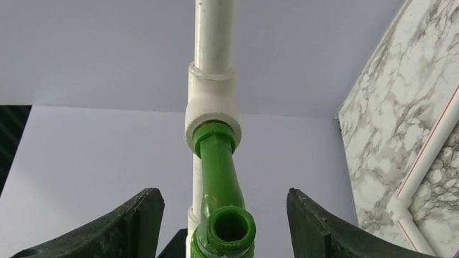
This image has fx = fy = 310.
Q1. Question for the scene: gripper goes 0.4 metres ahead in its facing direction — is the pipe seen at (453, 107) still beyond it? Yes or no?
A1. no

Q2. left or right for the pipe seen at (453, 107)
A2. right

